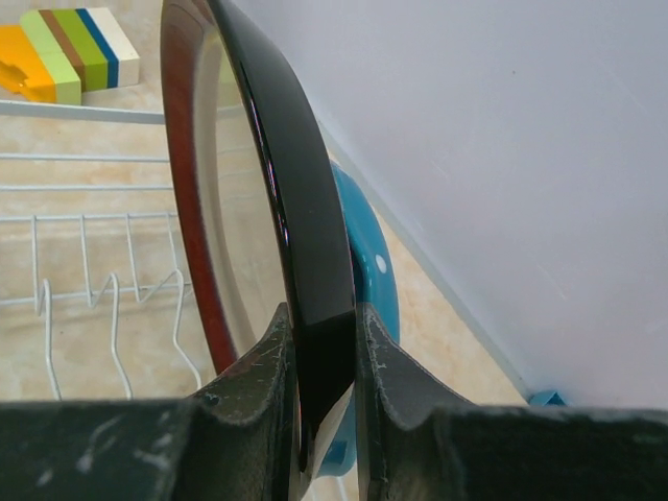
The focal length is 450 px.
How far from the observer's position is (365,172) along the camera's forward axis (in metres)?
0.519

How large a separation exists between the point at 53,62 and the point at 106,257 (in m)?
0.169

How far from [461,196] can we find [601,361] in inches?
8.12

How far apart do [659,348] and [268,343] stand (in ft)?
1.331

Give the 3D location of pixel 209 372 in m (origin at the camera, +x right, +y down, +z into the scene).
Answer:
(-0.093, 0.091, 0.338)

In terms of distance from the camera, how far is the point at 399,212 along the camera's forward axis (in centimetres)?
50.9

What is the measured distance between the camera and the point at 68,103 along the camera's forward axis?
15.18 inches

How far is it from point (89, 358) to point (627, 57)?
432 millimetres

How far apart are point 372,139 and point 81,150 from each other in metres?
0.281

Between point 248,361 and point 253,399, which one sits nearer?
point 253,399

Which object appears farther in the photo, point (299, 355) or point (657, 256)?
point (657, 256)

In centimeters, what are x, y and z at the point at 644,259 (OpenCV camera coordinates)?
(25.4, 0.7, 35.9)

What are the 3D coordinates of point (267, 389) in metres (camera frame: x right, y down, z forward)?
(-0.012, 0.025, 0.081)

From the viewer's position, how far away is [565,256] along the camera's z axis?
403mm

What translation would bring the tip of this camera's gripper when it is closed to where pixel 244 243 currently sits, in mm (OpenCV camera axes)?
(-46, -25, 88)

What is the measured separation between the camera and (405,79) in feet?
1.447

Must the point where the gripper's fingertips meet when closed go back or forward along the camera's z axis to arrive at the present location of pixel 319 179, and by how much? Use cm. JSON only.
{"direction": "back", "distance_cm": 3.4}

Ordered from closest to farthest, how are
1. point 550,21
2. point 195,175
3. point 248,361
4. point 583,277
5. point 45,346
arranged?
1. point 248,361
2. point 195,175
3. point 45,346
4. point 550,21
5. point 583,277

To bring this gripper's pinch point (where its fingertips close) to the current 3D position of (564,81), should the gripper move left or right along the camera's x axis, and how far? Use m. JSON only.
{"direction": "right", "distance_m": 0.181}

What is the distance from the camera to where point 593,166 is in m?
0.358

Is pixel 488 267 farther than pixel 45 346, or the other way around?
pixel 488 267

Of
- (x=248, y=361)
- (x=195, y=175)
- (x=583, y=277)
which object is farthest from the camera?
(x=583, y=277)

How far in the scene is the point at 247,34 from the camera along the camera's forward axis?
12.0cm

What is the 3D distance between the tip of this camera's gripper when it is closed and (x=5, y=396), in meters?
0.251

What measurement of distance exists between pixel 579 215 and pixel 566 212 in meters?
0.011

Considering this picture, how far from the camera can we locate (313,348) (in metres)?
0.109

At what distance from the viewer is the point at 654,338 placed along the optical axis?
37.7cm
